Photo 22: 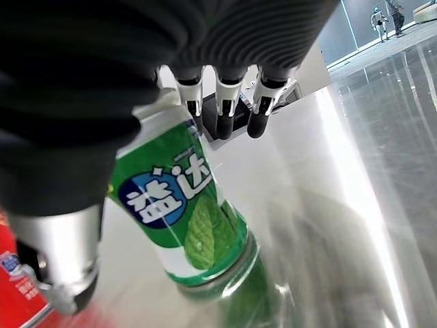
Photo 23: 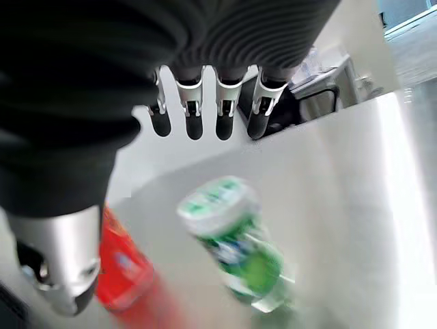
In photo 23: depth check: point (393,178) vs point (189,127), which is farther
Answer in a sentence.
Point (393,178), it's more distant.
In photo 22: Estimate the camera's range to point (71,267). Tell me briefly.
Close to 62 mm.
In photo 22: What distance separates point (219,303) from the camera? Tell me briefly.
About 113 mm from the camera.
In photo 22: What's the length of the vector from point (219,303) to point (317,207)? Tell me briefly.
Best guess: 86 mm.
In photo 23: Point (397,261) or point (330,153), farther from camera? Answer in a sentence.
I'd go with point (330,153).
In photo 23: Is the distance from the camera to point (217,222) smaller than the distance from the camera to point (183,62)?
no
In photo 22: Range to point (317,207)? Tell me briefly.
144 mm.
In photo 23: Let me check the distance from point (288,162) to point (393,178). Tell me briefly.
About 175 mm, straight-line.
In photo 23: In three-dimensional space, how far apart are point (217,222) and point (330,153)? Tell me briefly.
Estimated: 317 mm.
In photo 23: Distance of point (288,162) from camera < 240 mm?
no
